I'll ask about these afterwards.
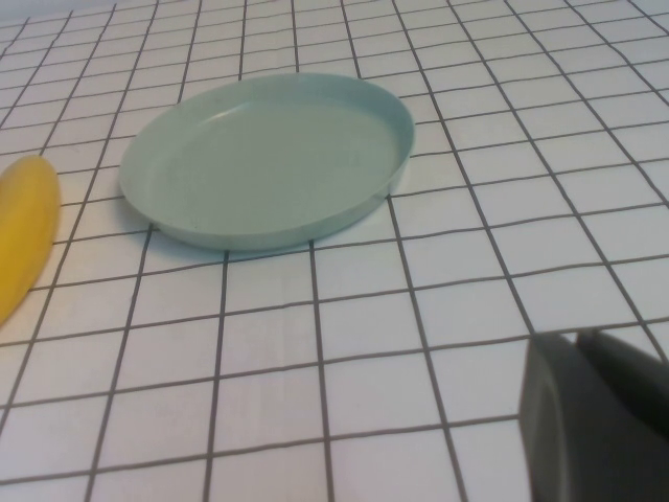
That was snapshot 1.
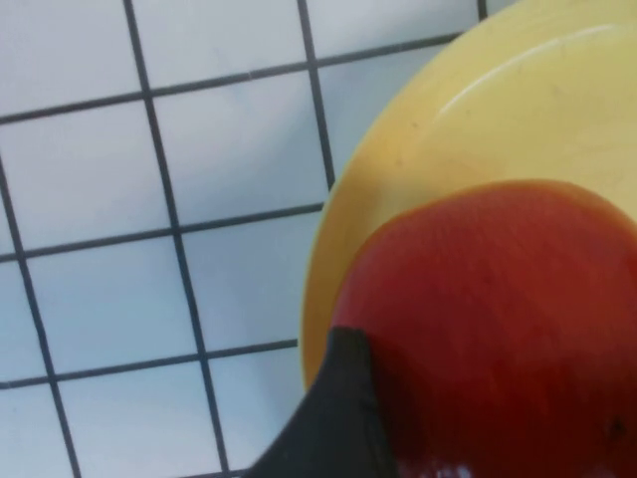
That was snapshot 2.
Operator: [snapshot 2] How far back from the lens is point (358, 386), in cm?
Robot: 9.2 cm.
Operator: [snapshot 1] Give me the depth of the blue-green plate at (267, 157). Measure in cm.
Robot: 42.3 cm.
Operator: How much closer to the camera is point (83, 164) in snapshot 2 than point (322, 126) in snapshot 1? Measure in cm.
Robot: 25.1 cm.
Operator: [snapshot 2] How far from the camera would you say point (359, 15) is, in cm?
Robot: 17.4 cm.
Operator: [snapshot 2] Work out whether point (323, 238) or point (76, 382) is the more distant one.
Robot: Point (76, 382).
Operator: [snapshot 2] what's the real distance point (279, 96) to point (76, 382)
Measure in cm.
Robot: 11.7 cm.
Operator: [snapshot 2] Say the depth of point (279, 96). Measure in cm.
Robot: 18.1 cm.
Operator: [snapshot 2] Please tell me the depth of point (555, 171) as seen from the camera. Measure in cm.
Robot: 17.1 cm.
